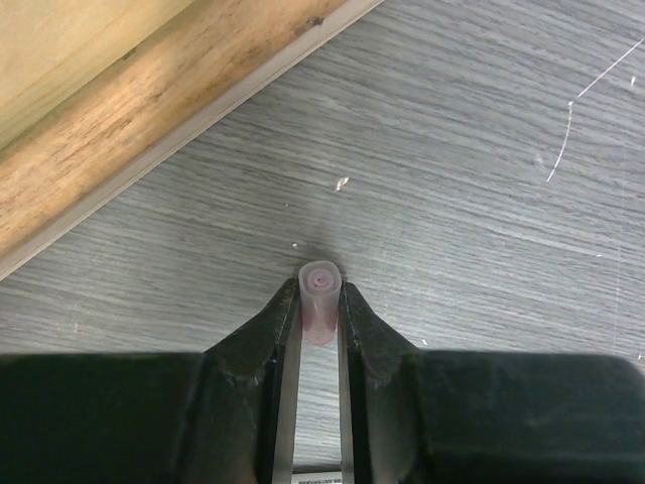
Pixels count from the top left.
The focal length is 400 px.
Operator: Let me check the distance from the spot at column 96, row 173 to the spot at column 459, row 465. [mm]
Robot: roughly 85 millimetres
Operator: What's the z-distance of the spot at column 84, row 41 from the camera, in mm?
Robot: roughly 118 millimetres
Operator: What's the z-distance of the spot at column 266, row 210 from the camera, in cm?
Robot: roughly 14.2 centimetres
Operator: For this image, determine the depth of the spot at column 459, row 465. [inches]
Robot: roughly 1.2 inches
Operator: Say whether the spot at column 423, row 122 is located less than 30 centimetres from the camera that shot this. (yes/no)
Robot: yes
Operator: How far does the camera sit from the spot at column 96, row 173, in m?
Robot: roughly 0.082 metres
